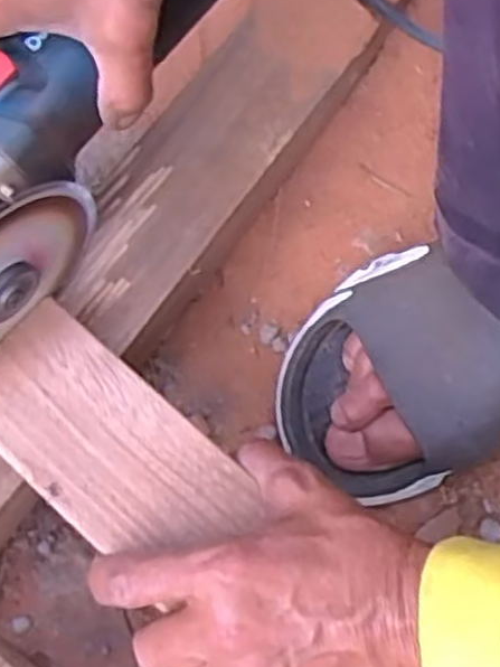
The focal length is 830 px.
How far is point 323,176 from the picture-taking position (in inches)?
18.91

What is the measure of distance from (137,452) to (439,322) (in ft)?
0.51

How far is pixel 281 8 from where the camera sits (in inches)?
18.09

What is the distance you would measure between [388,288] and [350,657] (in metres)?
0.18

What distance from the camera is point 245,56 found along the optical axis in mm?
452

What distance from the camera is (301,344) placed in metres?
0.43

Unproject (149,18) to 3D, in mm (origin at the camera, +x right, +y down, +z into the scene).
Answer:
(-40, -126, 323)

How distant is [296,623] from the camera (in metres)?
0.31

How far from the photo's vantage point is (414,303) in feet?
1.33

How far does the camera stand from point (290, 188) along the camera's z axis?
18.74 inches

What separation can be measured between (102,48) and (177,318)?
6.61 inches

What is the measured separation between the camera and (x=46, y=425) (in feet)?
1.20

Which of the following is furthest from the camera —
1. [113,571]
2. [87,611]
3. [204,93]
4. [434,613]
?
[204,93]

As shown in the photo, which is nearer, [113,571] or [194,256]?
[113,571]

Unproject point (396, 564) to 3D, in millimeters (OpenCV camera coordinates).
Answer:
(54, 84, 313)

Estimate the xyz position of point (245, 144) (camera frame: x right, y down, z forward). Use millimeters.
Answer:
(-2, -99, 429)

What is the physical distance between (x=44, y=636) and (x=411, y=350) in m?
0.22

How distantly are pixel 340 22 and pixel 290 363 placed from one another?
0.19 metres

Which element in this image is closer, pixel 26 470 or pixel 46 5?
pixel 46 5

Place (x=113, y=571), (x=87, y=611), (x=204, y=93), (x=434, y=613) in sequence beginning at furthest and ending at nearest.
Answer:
(x=204, y=93) > (x=87, y=611) > (x=113, y=571) > (x=434, y=613)

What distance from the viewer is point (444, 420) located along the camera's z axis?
1.286 ft

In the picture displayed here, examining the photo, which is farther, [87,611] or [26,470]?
[87,611]
